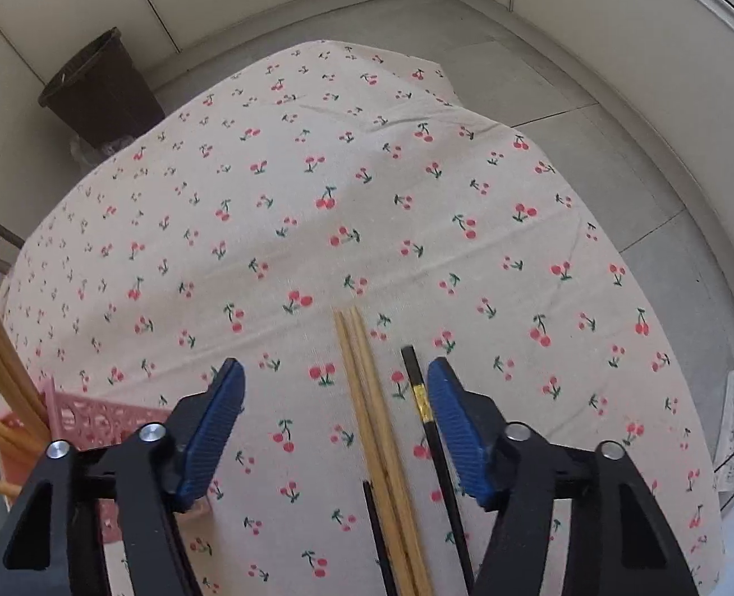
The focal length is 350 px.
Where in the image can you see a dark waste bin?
(100, 86)

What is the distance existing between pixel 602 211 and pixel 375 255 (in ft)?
1.586

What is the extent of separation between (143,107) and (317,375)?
82.8cm

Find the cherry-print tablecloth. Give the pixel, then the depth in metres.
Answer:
(339, 204), 0.207 metres

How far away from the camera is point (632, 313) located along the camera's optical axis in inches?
6.57

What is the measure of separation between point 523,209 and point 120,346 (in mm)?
291

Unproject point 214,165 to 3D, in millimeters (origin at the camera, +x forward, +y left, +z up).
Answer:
(238, 118, 103)

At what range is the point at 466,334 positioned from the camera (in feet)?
0.588

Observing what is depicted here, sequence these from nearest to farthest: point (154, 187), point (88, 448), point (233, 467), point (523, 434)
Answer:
point (523, 434), point (88, 448), point (233, 467), point (154, 187)

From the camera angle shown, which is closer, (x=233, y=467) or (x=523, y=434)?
(x=523, y=434)

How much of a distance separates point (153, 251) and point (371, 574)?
10.02 inches

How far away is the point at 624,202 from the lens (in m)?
0.463

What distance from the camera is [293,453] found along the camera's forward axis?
0.170m

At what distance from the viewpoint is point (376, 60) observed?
28.6cm

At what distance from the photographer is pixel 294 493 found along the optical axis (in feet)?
0.531

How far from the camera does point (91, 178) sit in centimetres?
26.8

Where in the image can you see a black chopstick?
(431, 434)

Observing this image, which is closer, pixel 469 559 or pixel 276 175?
pixel 469 559

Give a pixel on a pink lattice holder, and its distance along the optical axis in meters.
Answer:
(76, 417), 0.101 meters

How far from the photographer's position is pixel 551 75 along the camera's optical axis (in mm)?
582

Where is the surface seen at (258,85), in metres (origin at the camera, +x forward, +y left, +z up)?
(0.268, 0.098, 0.199)
